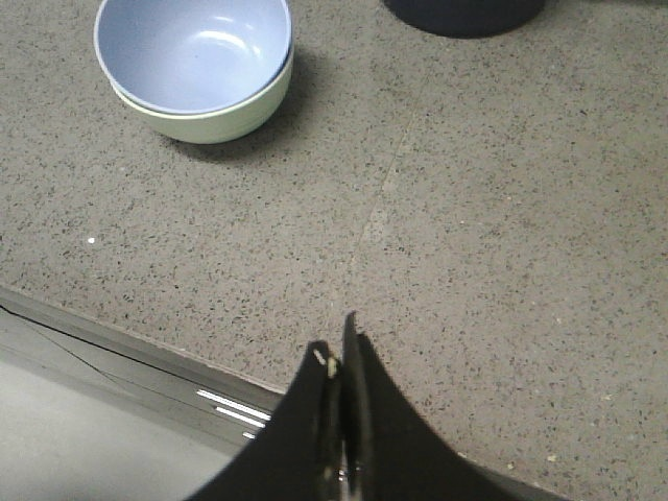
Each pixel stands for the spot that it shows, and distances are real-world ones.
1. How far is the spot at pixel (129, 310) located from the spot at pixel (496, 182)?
Roughly 26.2 cm
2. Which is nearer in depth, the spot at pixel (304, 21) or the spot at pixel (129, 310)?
The spot at pixel (129, 310)
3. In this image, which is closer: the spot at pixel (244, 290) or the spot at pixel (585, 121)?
The spot at pixel (244, 290)
